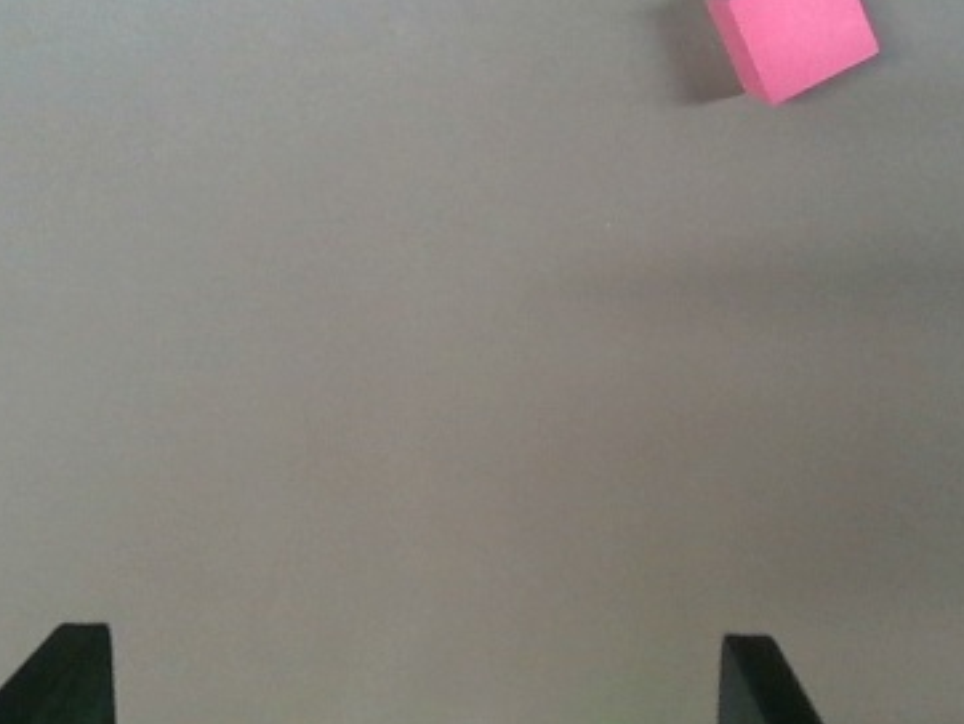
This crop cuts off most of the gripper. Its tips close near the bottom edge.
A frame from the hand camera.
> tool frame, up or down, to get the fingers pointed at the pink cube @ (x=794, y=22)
up
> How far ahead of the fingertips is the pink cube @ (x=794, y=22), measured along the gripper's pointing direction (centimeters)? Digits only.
36.5
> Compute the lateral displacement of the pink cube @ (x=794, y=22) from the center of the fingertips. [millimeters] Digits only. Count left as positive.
-165
